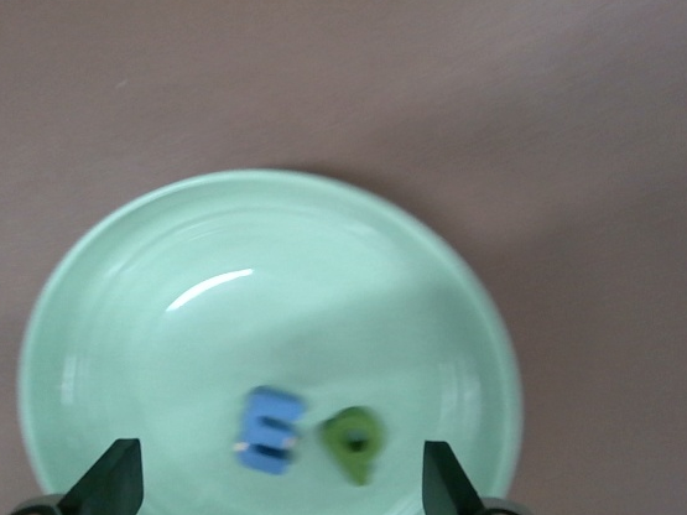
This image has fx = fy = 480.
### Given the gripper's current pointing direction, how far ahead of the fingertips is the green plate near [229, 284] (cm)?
4.4 cm in the pointing direction.

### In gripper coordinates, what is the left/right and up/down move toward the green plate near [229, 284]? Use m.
To line the gripper up with the green plate near [229, 284] in its own frame, it should move 0.025 m to the left and 0.060 m up.

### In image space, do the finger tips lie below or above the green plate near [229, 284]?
In the shot, the finger tips are below the green plate near [229, 284].

